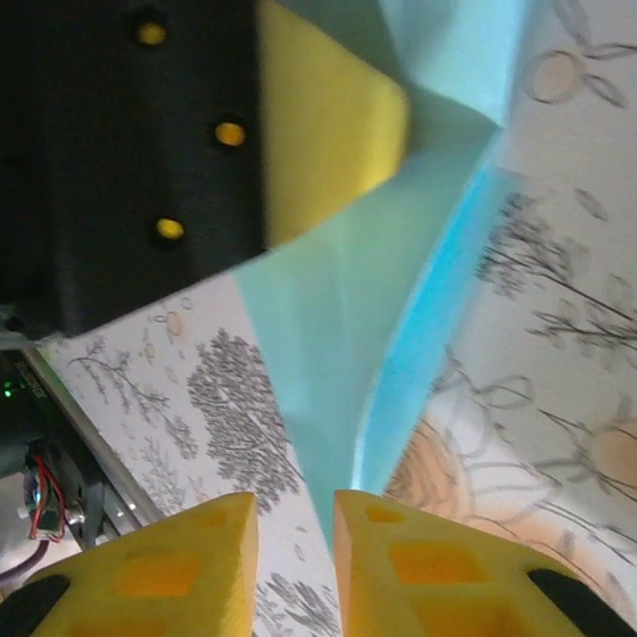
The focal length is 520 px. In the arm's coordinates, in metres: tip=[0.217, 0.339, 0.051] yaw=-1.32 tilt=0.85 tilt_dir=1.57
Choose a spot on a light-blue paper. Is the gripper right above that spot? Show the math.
Light-blue paper: pixel (354, 305)
Where the gripper would land: (422, 442)
Error right in the image ≈ -0.019 m
Error up in the image ≈ 0.030 m
Image right, in the arm's axes = (cos(yaw), sin(yaw)) = (cos(-1.32), sin(-1.32)) = (0.248, -0.969)
Image up, in the arm's axes = (-sin(yaw), cos(yaw)) = (0.969, 0.248)
Move = error right × image right + error up × image up = -0.019 × (0.248, -0.969) + 0.030 × (0.969, 0.248) = (0.024, 0.026) m
Goal = tip + move = (0.217, 0.339) + (0.024, 0.026) = (0.241, 0.365) m
Distance to move = √(0.024² + 0.026²) = 0.035 m
Lined up (within 0.02 m)? 0.035 ≥ 0.02, so no
